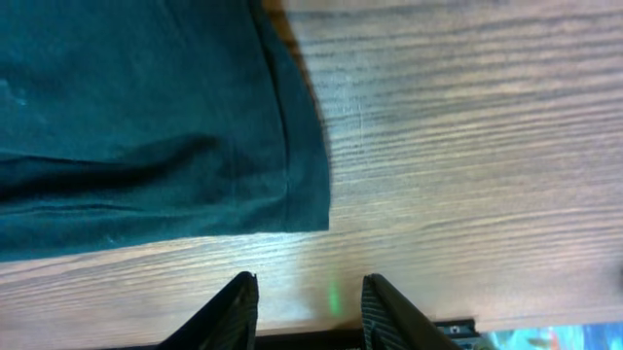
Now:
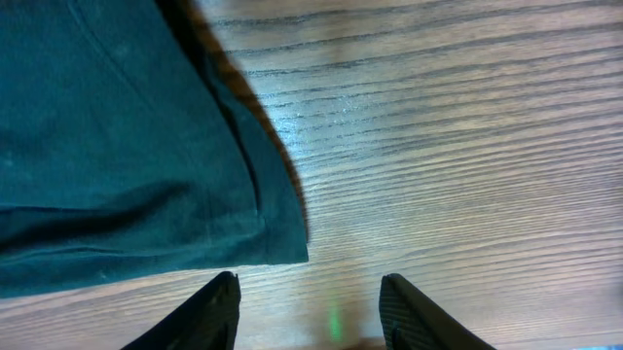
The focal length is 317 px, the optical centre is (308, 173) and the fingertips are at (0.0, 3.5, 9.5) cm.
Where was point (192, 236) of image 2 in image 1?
[216, 196]
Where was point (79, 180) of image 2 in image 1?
[98, 127]
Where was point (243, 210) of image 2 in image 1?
[272, 170]
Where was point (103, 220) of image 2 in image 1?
[121, 174]
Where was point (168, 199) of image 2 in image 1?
[193, 153]
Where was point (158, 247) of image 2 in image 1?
[180, 206]
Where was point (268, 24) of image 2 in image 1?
out of view
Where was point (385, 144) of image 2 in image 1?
[425, 105]
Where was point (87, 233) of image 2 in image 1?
[103, 187]
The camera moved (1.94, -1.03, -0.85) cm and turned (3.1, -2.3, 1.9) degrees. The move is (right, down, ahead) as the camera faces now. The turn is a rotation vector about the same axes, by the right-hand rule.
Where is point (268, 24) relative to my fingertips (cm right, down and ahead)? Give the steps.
In image 1: out of view, so can't triangulate
Depth by eye ≈ 10.4 cm
Right of the camera = (x - centre x) × depth / focal length = (268 - 308) × 10.4 / 317 = -1.3 cm
Down from the camera = (y - centre y) × depth / focal length = (24 - 173) × 10.4 / 317 = -4.9 cm
From the fingertips = (right, down, depth) - fingertips = (-1.3, -4.9, 10.4) - (0.0, 3.5, 9.5) = (-1.3, -8.4, 0.9) cm
Between the fingers? no
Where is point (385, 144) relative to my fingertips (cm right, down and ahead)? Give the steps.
In image 1: (425, 105)
Lens distortion: small
With the camera's turn undone = (425, 105) rotated by (-3.1, 2.3, -1.9) degrees = (436, 118)
Shift in x = 436 - 385 = 51 px
Pixels from centre = 436 - 308 = 128 px
Depth = (focal length × move right - pixels from centre × move ahead) / shift = (317 × 1.94 - 128 × (-0.85)) / 51 = (614.98 - (-108.8)) / 51 = 723.78 / 51 = 14.2 cm
Right of the camera = (x - centre x) × depth / focal length = (385 - 308) × 14.2 / 317 = 3.4 cm
Down from the camera = (y - centre y) × depth / focal length = (144 - 173) × 14.2 / 317 = -1.3 cm
From the fingertips = (right, down, depth) - fingertips = (3.4, -1.3, 14.2) - (0.0, 3.5, 9.5) = (3.4, -4.8, 4.7) cm
Between the fingers? no
